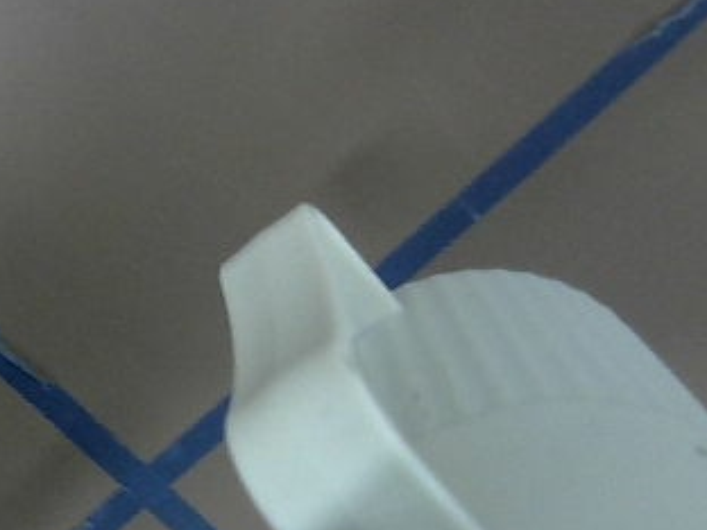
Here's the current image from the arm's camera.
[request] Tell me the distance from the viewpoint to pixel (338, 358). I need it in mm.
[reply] About 129 mm.
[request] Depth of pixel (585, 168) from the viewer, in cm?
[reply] It's roughly 30.2 cm from the lens.
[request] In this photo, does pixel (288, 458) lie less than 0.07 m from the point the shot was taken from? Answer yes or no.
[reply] No.
